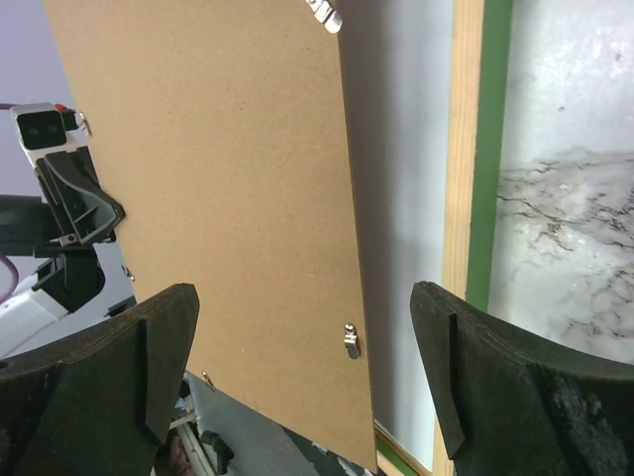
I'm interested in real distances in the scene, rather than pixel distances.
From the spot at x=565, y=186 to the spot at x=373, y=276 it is 14.2 cm.
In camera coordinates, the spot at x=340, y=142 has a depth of 17.9 cm.
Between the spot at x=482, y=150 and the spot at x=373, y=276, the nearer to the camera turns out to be the spot at x=482, y=150.
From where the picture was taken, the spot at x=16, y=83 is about 74.2 cm away.
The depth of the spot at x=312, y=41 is 16.9 cm.
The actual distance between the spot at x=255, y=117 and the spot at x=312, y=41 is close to 5.6 cm.
